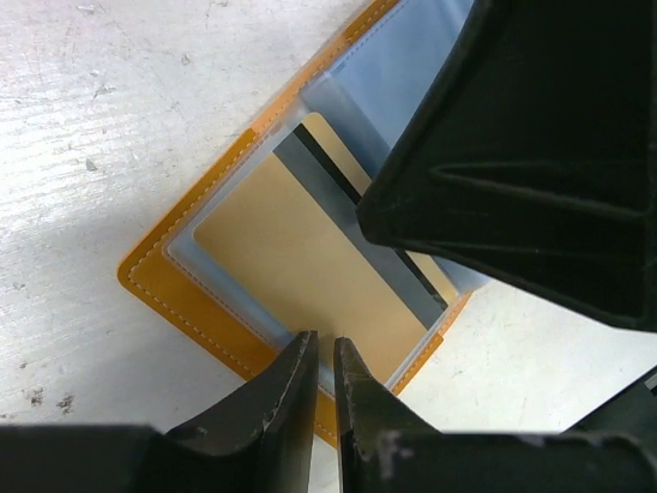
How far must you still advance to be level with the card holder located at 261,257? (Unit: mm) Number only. 18
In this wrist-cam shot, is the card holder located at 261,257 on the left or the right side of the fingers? left
